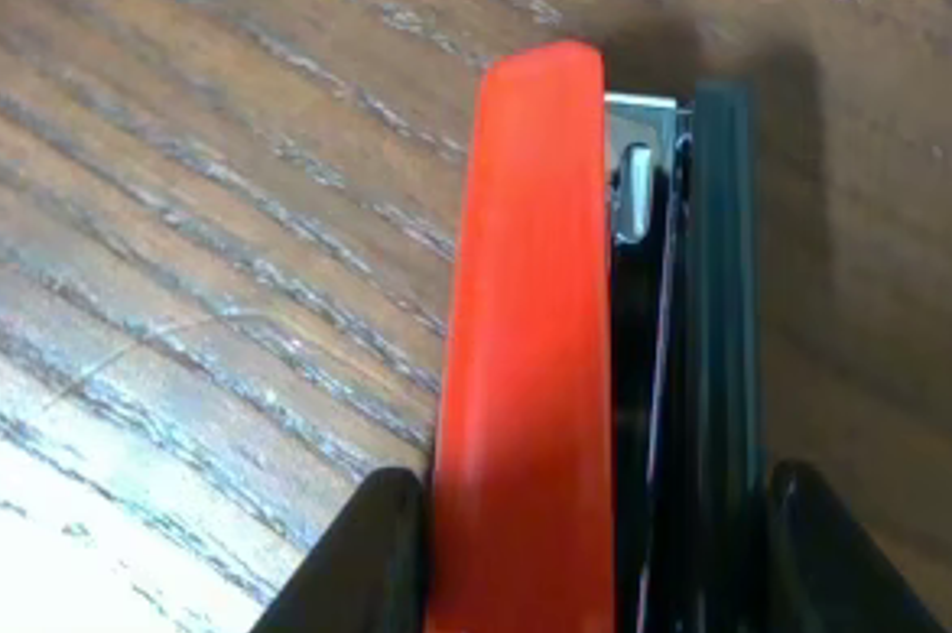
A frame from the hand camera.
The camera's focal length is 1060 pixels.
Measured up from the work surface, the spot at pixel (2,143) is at 0.0cm.
